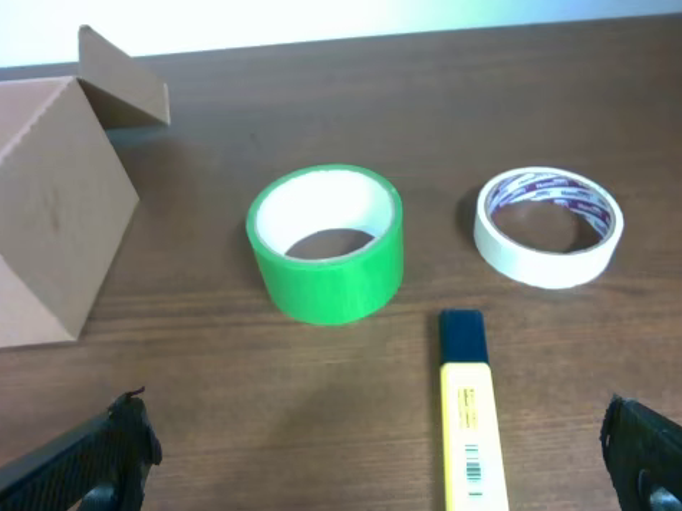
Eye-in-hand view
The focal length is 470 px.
<question>Point (585, 122) — depth?</question>
<answer>397 mm</answer>
<question>How far off is point (118, 162) from whoever took this picture?</question>
<answer>349 mm</answer>
<question>In the actual world, point (104, 95) is how far from point (118, 162)?</question>
<answer>47 mm</answer>
